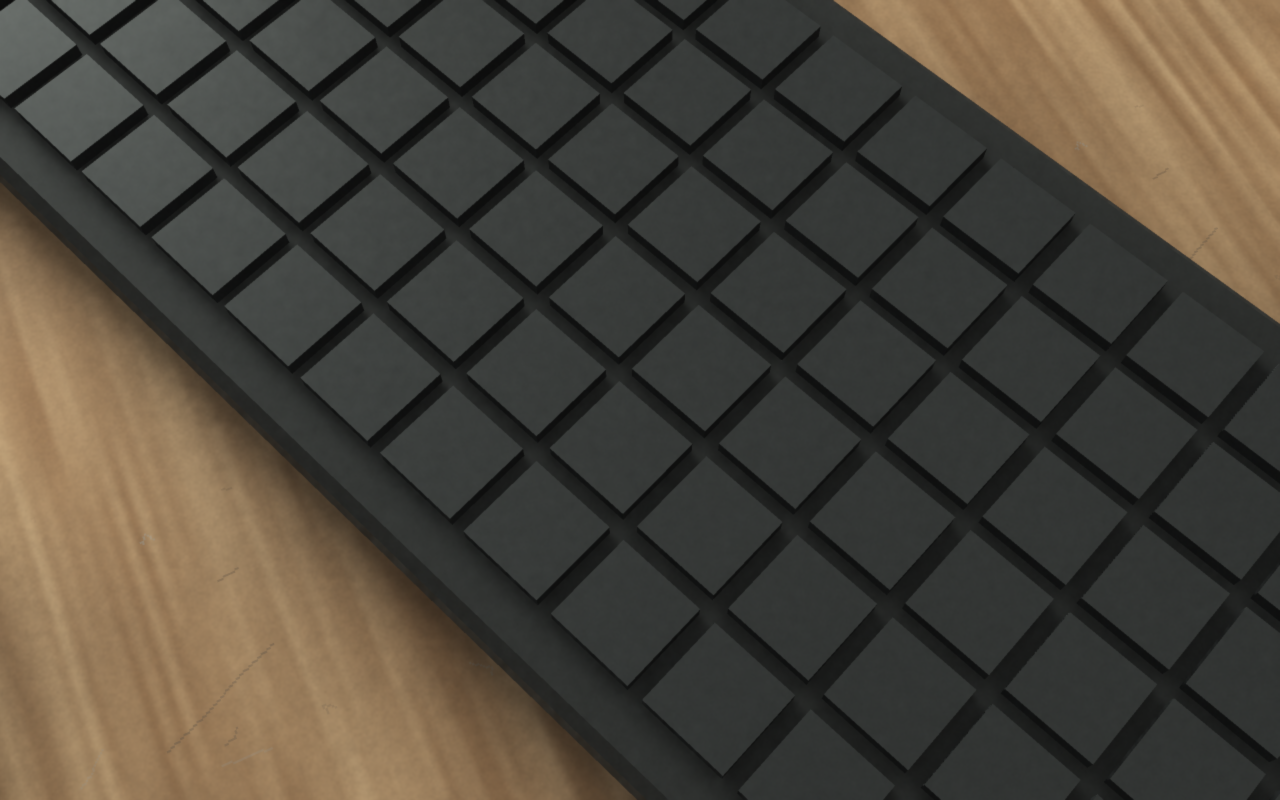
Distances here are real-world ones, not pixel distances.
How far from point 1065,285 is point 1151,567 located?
0.162 ft

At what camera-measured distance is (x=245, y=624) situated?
0.766 ft

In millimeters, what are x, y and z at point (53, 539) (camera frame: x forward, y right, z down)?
(239, -98, 23)

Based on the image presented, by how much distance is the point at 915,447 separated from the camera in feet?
0.746

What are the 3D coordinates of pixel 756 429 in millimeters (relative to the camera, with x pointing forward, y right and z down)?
(229, 19, 5)

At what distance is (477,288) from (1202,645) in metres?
0.127

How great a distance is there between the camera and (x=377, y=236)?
0.796 feet

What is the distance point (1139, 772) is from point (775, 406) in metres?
0.077

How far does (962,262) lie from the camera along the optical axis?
24.0 centimetres

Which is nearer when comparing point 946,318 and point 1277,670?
point 1277,670

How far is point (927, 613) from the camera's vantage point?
217 mm

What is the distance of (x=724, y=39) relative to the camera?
25.9 centimetres

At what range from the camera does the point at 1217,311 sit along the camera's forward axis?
0.240 meters

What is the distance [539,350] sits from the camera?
0.234 metres

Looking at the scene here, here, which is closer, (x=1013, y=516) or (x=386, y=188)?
(x=1013, y=516)

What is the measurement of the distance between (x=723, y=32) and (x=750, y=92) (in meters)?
0.013

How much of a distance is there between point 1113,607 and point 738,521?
0.058 metres

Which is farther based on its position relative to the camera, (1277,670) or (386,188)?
(386,188)

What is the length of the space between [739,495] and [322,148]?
3.76 inches

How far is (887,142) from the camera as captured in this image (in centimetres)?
25.0

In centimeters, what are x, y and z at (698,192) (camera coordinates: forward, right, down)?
(24.6, 1.0, -3.6)
